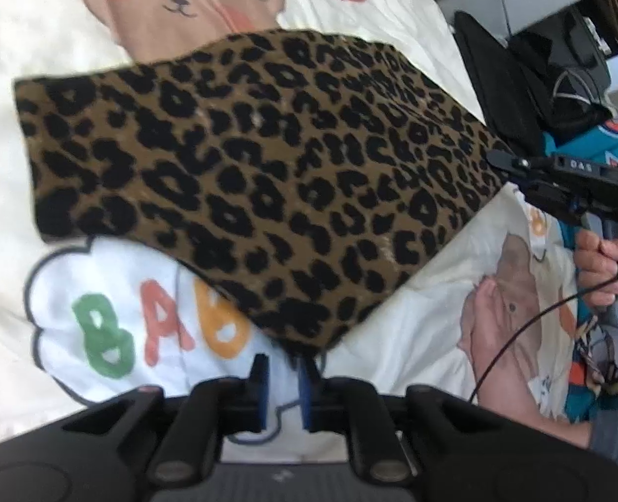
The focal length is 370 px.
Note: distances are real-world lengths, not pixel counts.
| dist the spot at pixel x=500, y=131 to the spot at pixel x=308, y=231 | 406 mm |
| the spot at pixel x=330, y=364 depth (from camera) | 232 mm |
| the spot at pixel x=380, y=80 depth estimate | 327 mm |
| the spot at pixel x=380, y=80 ↔ the spot at pixel x=518, y=127 distance | 312 mm |
